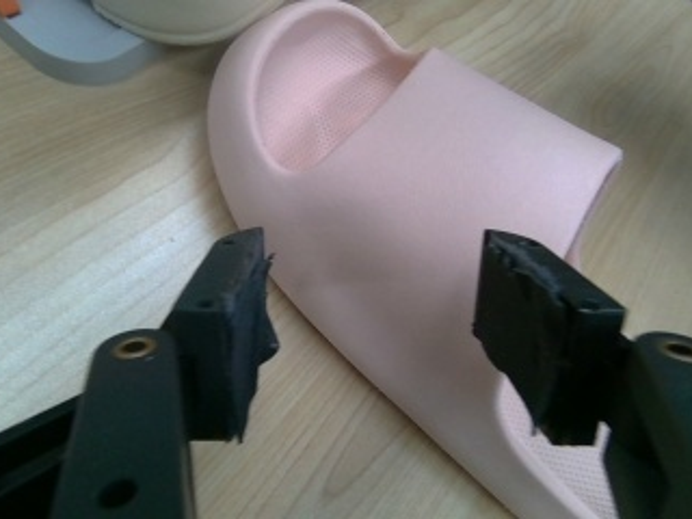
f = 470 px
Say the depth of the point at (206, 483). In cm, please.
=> 14.1 centimeters
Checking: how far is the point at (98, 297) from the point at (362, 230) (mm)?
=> 87 millimeters
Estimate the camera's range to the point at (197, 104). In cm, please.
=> 18.8 centimeters
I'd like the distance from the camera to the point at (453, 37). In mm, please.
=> 274 millimeters
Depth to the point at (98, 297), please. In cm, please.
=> 14.7 centimeters
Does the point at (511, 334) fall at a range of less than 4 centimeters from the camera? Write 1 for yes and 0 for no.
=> 0
